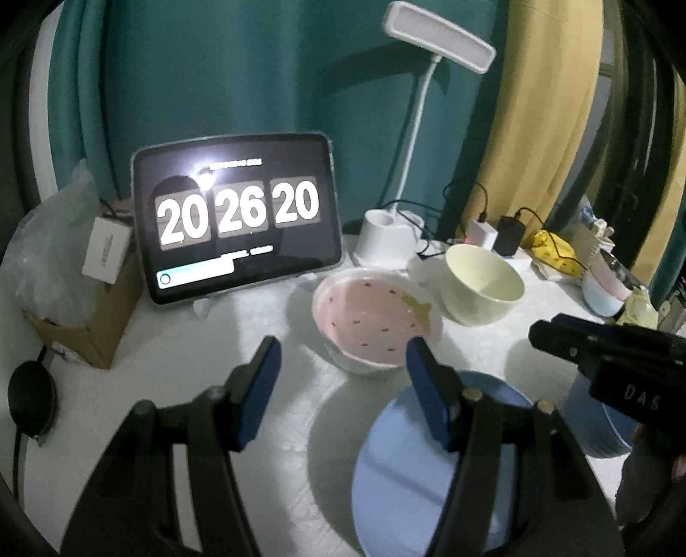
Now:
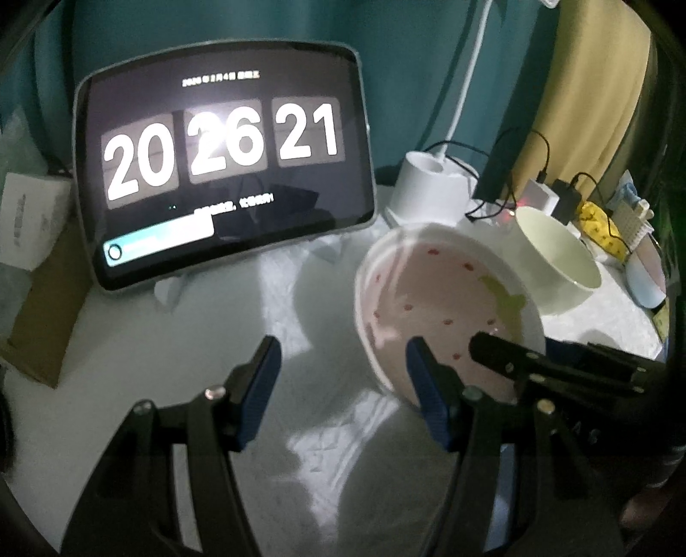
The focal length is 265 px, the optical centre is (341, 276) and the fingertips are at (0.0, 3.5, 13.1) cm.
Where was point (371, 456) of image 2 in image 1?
[327, 414]
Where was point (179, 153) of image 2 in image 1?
[211, 216]
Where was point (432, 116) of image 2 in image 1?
[388, 179]
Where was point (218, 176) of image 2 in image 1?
[236, 234]
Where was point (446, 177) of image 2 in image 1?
[395, 228]
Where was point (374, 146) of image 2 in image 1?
[342, 207]
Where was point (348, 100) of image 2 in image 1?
[322, 177]
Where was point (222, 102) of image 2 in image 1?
[237, 182]
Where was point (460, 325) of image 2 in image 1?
[394, 331]
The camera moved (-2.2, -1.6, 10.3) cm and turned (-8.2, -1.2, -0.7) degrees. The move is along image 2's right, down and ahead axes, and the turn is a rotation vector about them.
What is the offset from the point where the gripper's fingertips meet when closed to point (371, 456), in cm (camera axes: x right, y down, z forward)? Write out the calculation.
Match in image 1: (327, 414)
Lens distortion: too large to triangulate
Estimated depth ≈ 12.0 cm
Right of the camera ≈ 1.7 cm
Down from the camera ≈ 9.9 cm
From the fingertips = (right, down, depth) - fingertips = (1.7, 9.9, 12.0) - (0.0, 3.5, 13.1) = (1.7, 6.4, -1.1) cm
Between the fingers? no
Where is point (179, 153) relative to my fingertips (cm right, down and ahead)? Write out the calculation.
Match in image 1: (211, 216)
Lens distortion: too large to triangulate
Estimated depth ≈ 14.5 cm
Right of the camera ≈ -11.3 cm
Down from the camera ≈ -8.7 cm
From the fingertips = (right, down, depth) - fingertips = (-11.3, -8.7, 14.5) - (0.0, 3.5, 13.1) = (-11.3, -12.2, 1.4) cm
Between the fingers? no
